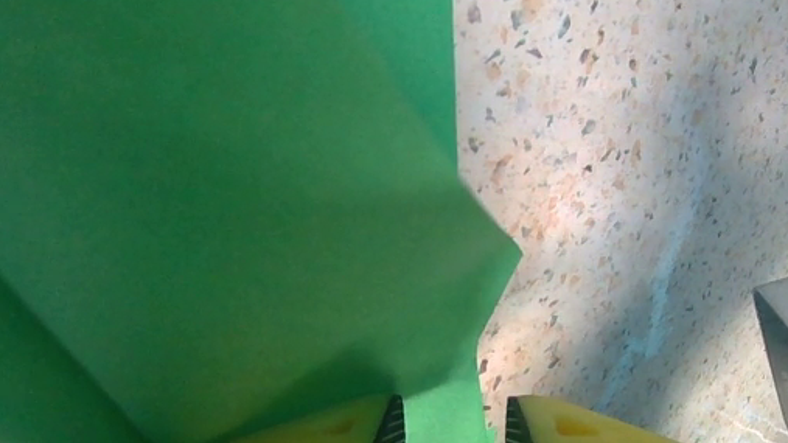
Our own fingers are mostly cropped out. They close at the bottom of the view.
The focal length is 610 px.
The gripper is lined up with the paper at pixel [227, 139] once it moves 2.3 centimetres left and 5.1 centimetres up.
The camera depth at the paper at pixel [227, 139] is 6.1 centimetres.
